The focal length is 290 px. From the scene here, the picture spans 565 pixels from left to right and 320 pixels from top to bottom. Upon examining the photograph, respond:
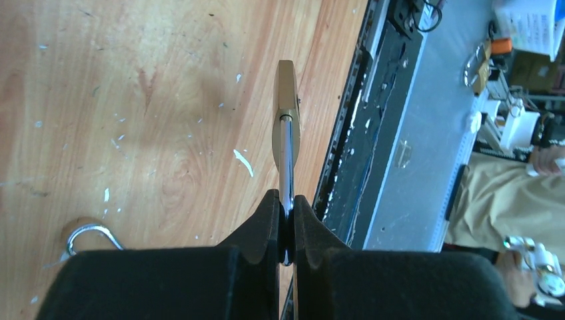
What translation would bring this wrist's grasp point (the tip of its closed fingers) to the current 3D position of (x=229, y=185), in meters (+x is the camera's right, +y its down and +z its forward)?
(-0.049, 0.000, 0.098)

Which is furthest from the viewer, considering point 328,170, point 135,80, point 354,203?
point 354,203

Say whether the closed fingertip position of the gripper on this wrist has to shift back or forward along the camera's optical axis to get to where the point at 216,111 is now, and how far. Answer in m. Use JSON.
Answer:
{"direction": "forward", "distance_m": 0.072}

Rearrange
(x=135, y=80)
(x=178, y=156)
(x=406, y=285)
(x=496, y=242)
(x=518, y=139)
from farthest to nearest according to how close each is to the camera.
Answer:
1. (x=496, y=242)
2. (x=518, y=139)
3. (x=178, y=156)
4. (x=135, y=80)
5. (x=406, y=285)

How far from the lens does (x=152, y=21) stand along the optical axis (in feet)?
0.580

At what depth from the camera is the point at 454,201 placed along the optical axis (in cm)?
73.5

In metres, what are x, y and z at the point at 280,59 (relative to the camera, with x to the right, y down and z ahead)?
(-0.006, -0.091, 0.253)

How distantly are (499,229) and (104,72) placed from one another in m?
1.158

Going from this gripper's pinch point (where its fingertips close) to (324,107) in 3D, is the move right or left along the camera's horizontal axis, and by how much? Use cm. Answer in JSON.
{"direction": "right", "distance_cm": 4.0}

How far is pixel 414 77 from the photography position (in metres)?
0.430

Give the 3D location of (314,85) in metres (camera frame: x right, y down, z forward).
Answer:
(0.027, -0.078, 0.290)

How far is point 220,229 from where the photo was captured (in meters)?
0.251

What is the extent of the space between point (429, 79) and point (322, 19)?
0.280m

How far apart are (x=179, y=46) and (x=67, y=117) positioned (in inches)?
3.14

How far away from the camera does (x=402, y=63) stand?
1.295 feet

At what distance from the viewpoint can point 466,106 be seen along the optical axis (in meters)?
0.634

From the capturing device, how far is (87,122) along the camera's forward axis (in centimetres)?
16.6

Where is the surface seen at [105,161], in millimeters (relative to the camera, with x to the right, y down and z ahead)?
(-113, -1, 177)

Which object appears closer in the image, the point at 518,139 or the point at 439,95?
the point at 439,95

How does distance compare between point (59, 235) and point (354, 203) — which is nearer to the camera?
point (59, 235)

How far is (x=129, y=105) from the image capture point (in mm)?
179

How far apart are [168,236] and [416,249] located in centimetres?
57.2

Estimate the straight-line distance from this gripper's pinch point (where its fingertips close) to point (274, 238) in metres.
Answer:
0.064

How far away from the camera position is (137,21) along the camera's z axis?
0.562 ft

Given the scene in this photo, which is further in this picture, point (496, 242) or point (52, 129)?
point (496, 242)

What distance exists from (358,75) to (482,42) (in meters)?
0.468

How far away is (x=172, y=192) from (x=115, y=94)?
0.252 feet
